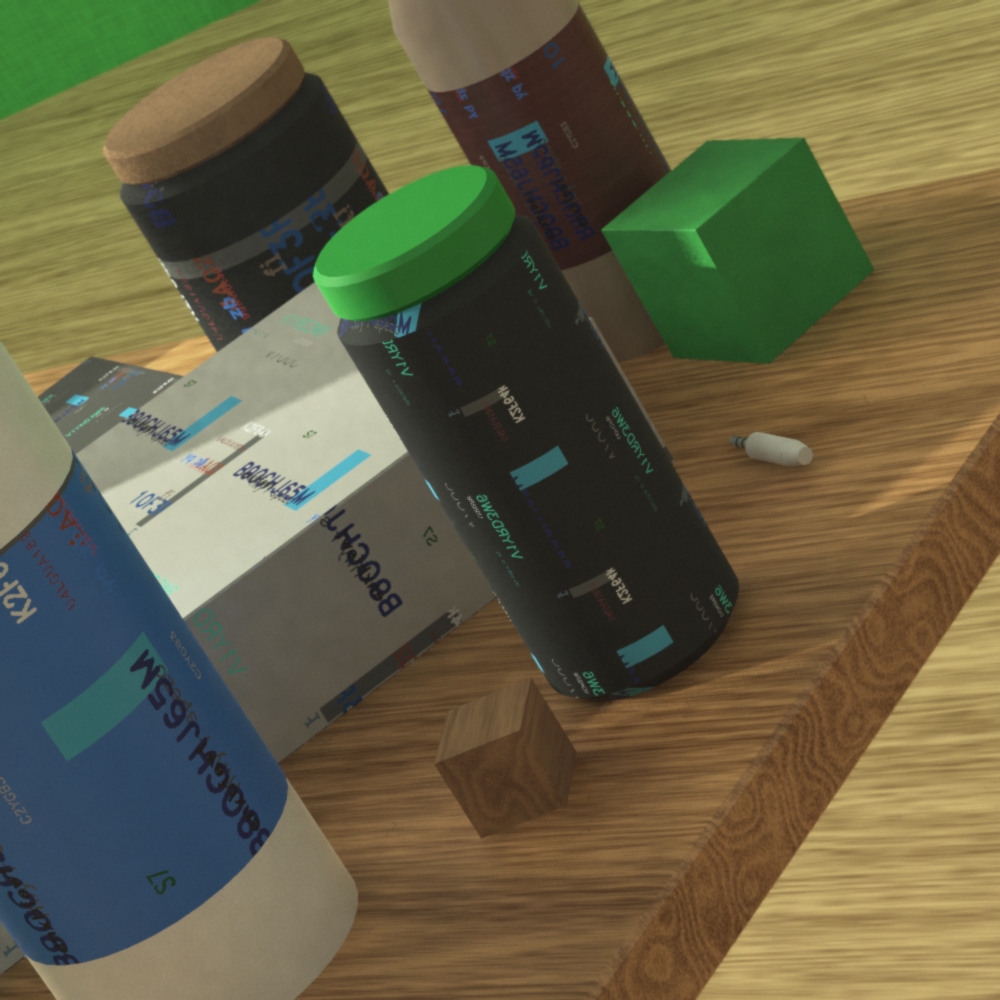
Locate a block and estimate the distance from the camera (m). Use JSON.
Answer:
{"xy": [739, 250], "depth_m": 1.148}

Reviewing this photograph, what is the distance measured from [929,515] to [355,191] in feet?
1.193

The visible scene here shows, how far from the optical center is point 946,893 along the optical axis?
2.169 meters

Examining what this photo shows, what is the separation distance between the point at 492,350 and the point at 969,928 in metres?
1.240

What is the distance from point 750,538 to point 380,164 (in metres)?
3.010

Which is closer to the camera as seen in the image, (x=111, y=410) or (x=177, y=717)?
(x=177, y=717)

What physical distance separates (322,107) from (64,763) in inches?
17.32

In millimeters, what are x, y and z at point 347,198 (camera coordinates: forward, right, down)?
(1301, -57, -112)

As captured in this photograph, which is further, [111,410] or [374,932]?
[111,410]

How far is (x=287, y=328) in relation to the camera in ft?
4.091

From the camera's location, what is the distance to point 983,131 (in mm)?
3188

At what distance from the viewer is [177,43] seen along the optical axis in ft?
16.432

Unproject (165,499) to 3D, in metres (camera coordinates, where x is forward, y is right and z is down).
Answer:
(1.163, -0.111, 0.000)

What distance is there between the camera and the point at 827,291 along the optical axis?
3.835ft

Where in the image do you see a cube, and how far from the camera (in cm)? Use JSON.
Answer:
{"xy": [506, 758], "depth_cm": 96.8}

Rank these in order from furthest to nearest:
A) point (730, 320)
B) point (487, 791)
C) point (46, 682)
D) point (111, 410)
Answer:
point (111, 410) > point (730, 320) > point (487, 791) > point (46, 682)

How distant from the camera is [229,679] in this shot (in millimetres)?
1077

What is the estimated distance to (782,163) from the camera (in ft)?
3.789

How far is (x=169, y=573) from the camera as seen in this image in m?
1.105
